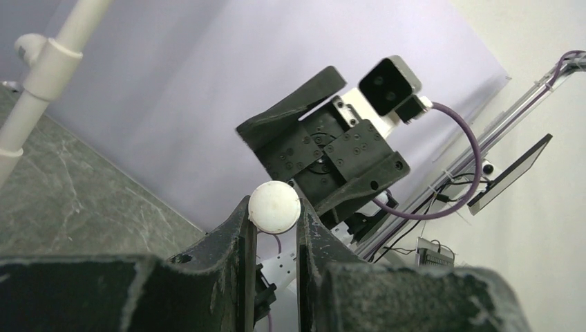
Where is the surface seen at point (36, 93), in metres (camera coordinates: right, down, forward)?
(-0.288, -0.084, 0.332)

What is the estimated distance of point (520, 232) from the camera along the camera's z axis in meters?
1.048

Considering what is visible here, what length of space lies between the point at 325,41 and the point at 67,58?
1.829ft

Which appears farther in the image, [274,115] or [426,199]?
[426,199]

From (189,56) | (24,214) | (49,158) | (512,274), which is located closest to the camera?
(24,214)

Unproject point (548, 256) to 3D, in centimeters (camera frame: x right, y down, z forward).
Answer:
(94.2, 32.5, 108.5)

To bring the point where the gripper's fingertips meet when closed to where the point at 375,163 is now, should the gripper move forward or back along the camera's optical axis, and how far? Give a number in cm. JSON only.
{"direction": "forward", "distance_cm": 11.0}

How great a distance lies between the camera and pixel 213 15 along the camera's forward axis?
71.5 centimetres

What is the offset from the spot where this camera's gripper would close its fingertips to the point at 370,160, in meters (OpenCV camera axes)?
(0.074, -0.024, 0.111)

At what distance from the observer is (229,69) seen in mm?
747

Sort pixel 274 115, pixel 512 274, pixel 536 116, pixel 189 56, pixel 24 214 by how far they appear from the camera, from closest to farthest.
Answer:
pixel 274 115, pixel 24 214, pixel 189 56, pixel 536 116, pixel 512 274

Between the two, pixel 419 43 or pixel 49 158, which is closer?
pixel 49 158

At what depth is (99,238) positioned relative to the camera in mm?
570

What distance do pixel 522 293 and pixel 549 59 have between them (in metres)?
0.859

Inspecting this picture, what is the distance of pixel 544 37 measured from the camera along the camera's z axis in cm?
82.8

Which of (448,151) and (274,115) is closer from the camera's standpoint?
(274,115)

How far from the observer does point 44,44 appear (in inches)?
12.73

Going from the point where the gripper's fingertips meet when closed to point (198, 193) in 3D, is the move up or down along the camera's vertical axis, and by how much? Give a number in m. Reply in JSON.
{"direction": "down", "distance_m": 0.054}

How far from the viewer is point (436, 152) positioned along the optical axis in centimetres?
85.0

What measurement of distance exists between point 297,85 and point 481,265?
3.124 ft

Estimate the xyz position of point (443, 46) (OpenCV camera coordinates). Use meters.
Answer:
(0.386, -0.308, 0.753)

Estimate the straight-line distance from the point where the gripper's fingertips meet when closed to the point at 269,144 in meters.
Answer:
0.116

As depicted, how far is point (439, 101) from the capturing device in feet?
2.631

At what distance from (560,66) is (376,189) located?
77.0 cm

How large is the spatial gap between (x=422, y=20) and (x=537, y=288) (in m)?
1.100

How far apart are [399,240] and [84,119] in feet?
3.053

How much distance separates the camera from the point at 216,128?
0.789m
